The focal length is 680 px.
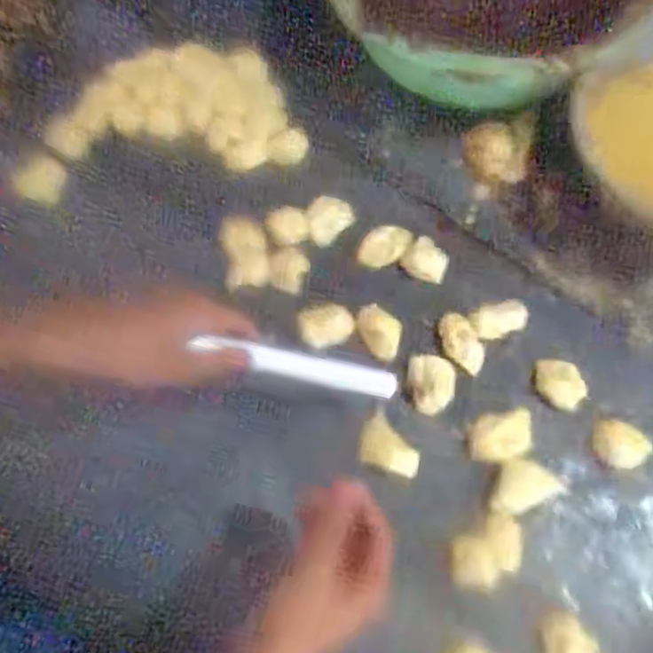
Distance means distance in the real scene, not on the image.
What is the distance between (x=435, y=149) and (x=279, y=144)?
0.181 m

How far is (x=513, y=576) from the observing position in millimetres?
566

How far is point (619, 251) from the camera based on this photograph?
65.5 cm

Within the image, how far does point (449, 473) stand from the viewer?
610mm

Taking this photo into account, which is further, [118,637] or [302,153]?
[302,153]

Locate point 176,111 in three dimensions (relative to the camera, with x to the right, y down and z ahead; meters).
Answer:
(-0.178, -0.254, 0.801)

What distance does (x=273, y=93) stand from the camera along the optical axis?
0.787 metres

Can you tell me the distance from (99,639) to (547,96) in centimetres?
59.9

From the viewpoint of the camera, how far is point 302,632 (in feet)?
1.499

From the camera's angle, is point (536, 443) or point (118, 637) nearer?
point (118, 637)

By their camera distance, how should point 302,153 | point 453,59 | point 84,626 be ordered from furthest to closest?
point 302,153
point 453,59
point 84,626

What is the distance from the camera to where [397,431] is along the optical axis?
25.13 inches

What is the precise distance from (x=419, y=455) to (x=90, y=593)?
30.0 centimetres

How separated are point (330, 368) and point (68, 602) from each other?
0.847ft

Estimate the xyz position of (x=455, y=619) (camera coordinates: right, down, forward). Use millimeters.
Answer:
(108, 244, 565)

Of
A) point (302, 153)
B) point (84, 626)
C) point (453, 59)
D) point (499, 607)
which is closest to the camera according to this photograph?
point (84, 626)

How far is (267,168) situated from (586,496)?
1.577ft

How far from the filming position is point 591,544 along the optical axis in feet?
1.891

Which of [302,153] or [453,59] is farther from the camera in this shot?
[302,153]

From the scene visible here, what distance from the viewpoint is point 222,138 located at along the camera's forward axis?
0.791m

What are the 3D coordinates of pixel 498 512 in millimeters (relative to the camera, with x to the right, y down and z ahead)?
(148, 160, 585)

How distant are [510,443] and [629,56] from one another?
397 mm

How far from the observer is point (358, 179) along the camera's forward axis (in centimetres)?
75.6
